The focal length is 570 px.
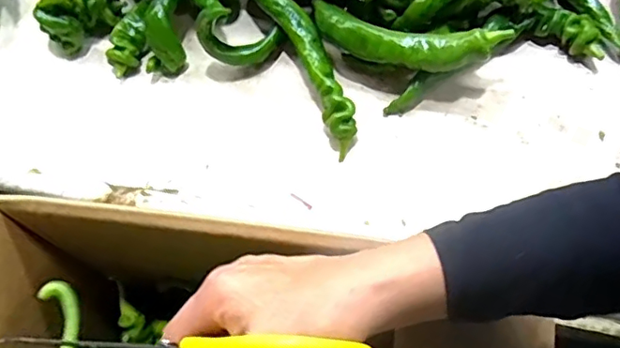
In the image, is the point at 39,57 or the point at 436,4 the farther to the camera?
the point at 39,57

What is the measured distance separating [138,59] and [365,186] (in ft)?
0.917

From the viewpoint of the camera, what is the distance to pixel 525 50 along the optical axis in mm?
575

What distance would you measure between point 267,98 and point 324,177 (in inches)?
4.33

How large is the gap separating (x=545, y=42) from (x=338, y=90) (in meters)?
0.230

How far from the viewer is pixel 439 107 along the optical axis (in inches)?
22.12

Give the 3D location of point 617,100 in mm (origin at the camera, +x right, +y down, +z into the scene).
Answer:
(308, -73, 529)

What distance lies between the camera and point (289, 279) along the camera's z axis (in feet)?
0.974

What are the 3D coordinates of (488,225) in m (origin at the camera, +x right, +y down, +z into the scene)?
(0.100, 0.029, 0.309)

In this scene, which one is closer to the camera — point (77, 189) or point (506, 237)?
point (506, 237)

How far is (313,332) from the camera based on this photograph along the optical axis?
272mm

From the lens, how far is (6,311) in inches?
17.70

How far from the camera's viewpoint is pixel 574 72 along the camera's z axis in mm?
553

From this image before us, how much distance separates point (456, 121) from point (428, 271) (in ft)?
0.990

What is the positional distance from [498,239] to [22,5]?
0.631 meters

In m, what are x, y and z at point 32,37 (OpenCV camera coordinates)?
(-0.305, -0.153, 0.674)

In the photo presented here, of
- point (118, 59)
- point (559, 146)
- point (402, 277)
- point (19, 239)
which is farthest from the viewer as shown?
point (118, 59)

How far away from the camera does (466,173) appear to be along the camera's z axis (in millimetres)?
533

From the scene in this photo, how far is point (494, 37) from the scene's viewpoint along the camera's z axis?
1.654ft

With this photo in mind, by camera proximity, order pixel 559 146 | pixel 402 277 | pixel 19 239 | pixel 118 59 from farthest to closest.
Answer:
1. pixel 118 59
2. pixel 559 146
3. pixel 19 239
4. pixel 402 277

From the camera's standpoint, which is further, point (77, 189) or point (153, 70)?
point (153, 70)

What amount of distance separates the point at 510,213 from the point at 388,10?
318mm

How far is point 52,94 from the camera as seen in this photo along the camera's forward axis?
63.8cm
